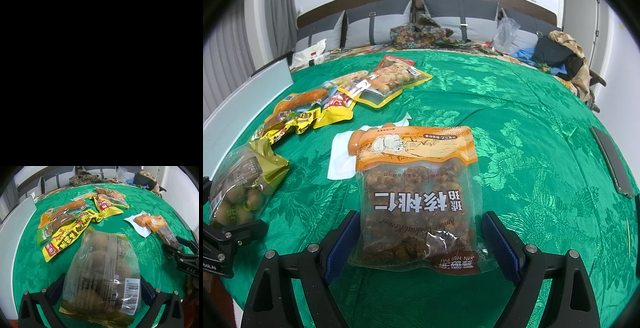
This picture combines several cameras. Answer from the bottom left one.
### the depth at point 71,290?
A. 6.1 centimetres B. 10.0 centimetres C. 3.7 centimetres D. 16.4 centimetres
A

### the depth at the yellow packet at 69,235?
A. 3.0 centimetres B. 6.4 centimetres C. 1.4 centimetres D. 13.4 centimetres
D

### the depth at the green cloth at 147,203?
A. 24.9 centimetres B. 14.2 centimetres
A

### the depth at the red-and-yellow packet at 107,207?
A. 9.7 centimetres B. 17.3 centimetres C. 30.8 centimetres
B

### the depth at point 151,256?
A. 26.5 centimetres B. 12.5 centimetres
B

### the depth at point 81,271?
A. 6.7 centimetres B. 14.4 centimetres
A

